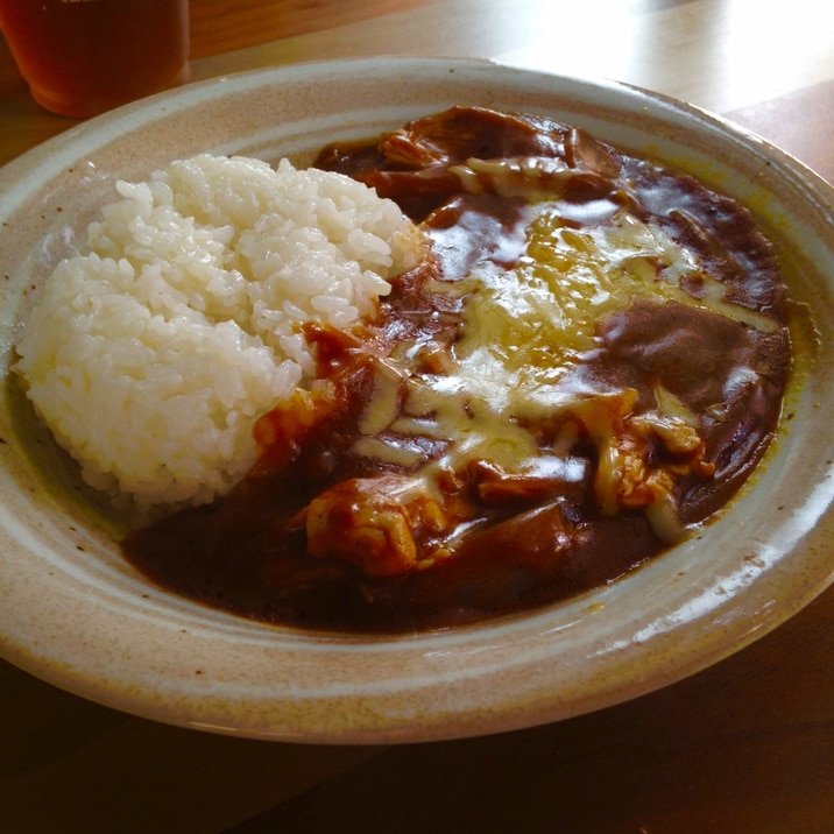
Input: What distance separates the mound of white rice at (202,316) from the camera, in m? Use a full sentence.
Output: Looking through the camera, the mound of white rice at (202,316) is about 0.358 m away.
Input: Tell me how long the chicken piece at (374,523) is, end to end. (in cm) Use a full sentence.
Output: Measured end to end, the chicken piece at (374,523) is approximately 3.4 cm.
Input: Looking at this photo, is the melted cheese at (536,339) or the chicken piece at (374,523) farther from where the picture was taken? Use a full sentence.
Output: Seen from the camera, of the melted cheese at (536,339) and the chicken piece at (374,523) the further one is the melted cheese.
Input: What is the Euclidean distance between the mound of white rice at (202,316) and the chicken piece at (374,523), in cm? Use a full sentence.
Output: As the crow flies, the mound of white rice at (202,316) to the chicken piece at (374,523) is 9.0 cm.
